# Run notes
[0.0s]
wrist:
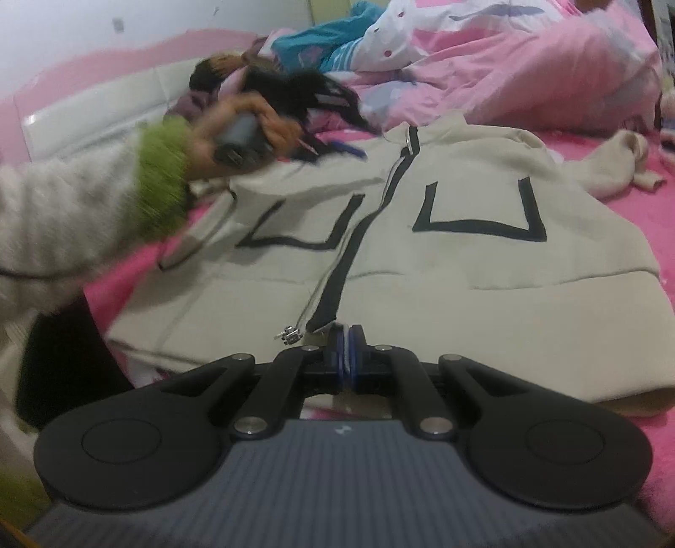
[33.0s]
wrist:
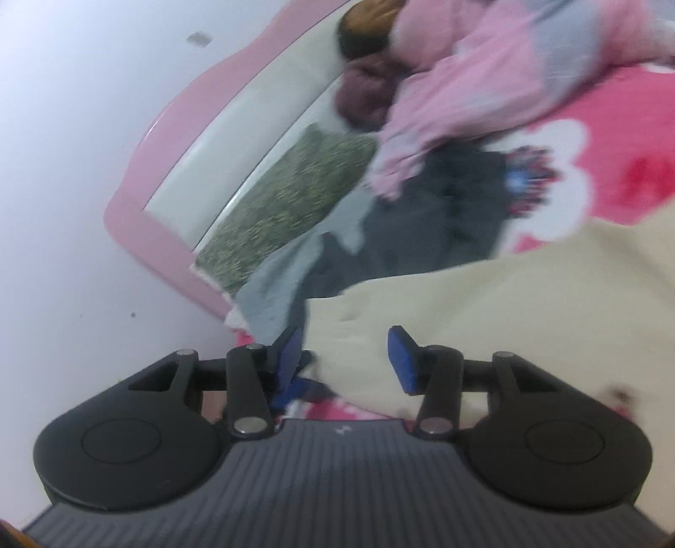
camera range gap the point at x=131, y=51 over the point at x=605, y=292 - 50.5 cm
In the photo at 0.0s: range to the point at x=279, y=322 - 21.7 cm
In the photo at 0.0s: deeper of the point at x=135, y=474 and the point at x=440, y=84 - the point at x=440, y=84
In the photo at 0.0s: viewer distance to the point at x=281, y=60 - 87.5 cm
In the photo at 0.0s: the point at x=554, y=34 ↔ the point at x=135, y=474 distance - 74.2 cm
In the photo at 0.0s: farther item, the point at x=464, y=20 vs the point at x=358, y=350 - the point at x=464, y=20
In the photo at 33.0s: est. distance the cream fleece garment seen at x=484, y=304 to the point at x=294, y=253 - 39.4 cm
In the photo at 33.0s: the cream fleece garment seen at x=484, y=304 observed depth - 28.1 cm
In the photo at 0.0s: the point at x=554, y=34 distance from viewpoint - 38.0 cm
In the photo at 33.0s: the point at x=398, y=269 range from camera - 37.7 cm
